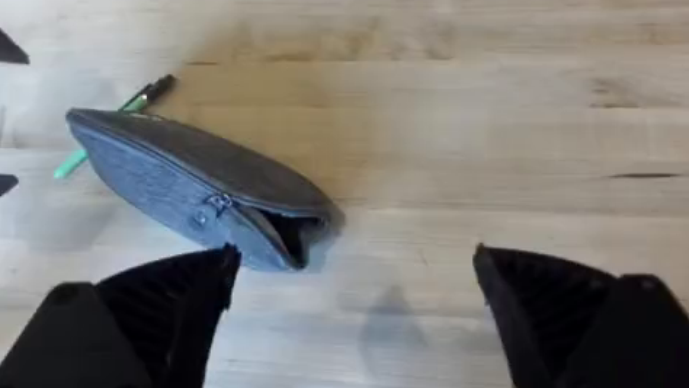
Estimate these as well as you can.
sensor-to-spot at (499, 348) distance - 411mm
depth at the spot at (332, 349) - 435mm
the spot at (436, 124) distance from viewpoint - 463mm
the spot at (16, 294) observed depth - 508mm
